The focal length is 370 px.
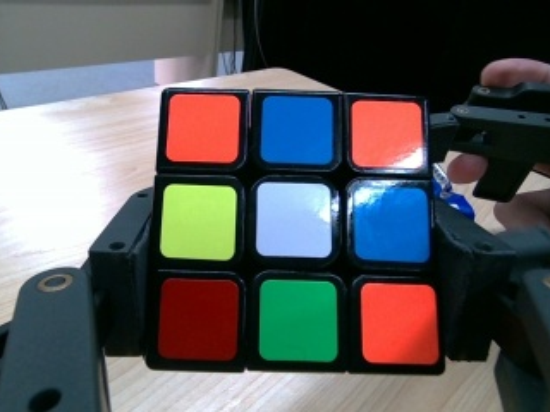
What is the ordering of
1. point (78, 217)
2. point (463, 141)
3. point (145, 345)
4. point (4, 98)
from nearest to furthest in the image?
point (145, 345), point (463, 141), point (78, 217), point (4, 98)

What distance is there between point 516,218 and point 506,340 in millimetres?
143

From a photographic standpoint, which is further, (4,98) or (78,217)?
(4,98)

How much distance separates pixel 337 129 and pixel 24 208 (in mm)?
279

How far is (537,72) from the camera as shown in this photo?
187 millimetres

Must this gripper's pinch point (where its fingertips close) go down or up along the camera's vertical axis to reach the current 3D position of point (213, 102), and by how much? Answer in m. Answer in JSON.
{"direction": "up", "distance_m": 0.031}

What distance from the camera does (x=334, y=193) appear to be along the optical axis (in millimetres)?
83

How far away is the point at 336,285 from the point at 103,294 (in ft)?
0.15

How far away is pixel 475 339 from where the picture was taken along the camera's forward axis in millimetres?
79

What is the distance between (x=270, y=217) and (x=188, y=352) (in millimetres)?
34

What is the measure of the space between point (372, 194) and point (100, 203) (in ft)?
0.86

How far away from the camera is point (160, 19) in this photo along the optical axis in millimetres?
1575

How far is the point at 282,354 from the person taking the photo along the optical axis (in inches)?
3.10

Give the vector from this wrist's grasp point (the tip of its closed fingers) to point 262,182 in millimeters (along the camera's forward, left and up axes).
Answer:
(-31, 2, 13)

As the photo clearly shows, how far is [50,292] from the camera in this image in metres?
0.06

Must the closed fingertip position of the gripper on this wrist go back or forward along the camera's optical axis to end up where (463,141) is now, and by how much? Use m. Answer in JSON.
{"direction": "forward", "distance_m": 0.067}

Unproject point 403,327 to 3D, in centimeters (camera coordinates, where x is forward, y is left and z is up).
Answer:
(8.0, -2.6, -2.5)

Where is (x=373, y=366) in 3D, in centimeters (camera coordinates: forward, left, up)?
(7.9, -2.0, -3.3)

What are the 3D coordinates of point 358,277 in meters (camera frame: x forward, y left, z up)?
(0.081, -0.018, -0.015)

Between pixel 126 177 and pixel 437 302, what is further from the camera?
pixel 126 177

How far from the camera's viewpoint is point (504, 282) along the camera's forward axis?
7.5cm

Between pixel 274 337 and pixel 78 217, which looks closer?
pixel 274 337

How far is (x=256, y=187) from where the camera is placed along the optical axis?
3.27 inches

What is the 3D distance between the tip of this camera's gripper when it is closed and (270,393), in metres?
0.12

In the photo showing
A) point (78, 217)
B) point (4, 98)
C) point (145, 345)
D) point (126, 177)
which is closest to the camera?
point (145, 345)

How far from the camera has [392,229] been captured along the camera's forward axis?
8.3 centimetres
